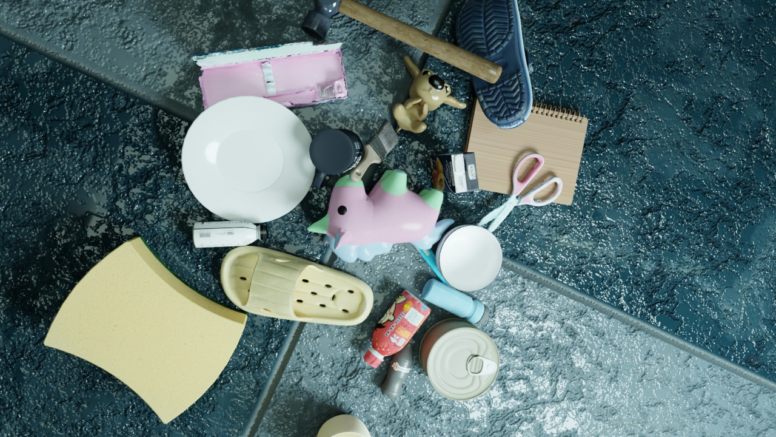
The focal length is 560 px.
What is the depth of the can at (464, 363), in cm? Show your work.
Edges: (458, 318), (458, 399)
Physical span ≈ 14.3 cm
Span in pixels = 399 - 318 = 81 px
Distance from the camera = focal length × physical span / span in pixels = 560 × 14.3 / 81 = 98.9 cm
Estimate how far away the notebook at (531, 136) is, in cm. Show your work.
Edges: (467, 139), (581, 159)
Physical span ≈ 20.5 cm
Span in pixels = √((581 - 467)² + (159 - 139)²) = 116 px
Distance from the camera = focal length × physical span / span in pixels = 560 × 20.5 / 116 = 99.0 cm
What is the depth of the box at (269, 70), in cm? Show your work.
Edges: (199, 85), (344, 69)
Physical span ≈ 22.6 cm
Span in pixels = √((344 - 199)² + (85 - 69)²) = 146 px
Distance from the camera = focal length × physical span / span in pixels = 560 × 22.6 / 146 = 86.7 cm
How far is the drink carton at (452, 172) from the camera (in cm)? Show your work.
Edges: (431, 174), (477, 174)
Physical span ≈ 7.5 cm
Span in pixels = 477 - 431 = 46 px
Distance from the camera = focal length × physical span / span in pixels = 560 × 7.5 / 46 = 91.3 cm
